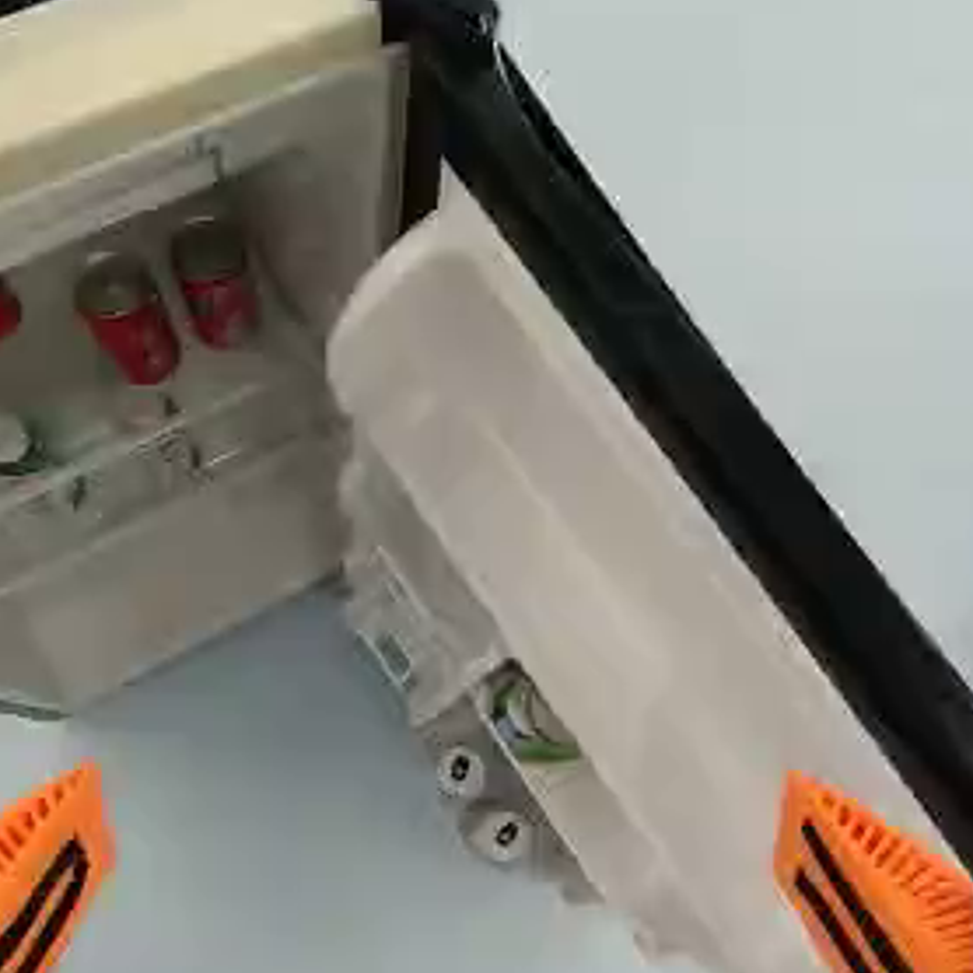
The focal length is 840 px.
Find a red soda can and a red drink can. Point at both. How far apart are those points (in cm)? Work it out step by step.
Red soda can: pixel (117, 295), depth: about 58.1 cm
Red drink can: pixel (211, 243), depth: about 60.6 cm
Offset across the image: about 7.6 cm
Depth offset = 60.6 - 58.1 = 2.5 cm
Distance = sqrt(offset across the image^2 + depth offset^2) = sqrt(7.6^2 + 2.5^2) = 8.0 cm
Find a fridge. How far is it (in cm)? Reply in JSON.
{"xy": [446, 267], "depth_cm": 34.3}
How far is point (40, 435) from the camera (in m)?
0.72
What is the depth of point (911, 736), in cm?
28.2
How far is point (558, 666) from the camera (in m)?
0.42
